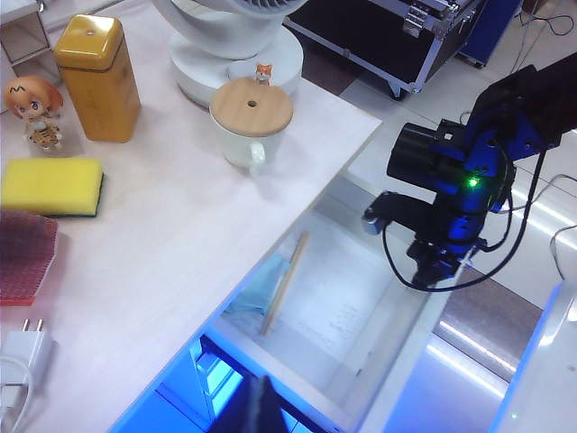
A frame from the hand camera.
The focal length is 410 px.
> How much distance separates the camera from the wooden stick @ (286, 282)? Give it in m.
I'd estimate 0.628 m.
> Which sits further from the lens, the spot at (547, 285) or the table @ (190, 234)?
That's the spot at (547, 285).
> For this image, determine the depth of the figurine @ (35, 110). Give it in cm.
That's 48.2 cm.
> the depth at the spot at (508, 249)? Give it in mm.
I'd estimate 1490 mm.
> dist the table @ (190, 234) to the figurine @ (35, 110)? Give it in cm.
Around 23.1 cm.
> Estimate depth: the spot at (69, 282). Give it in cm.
The spot at (69, 282) sits about 44.2 cm away.
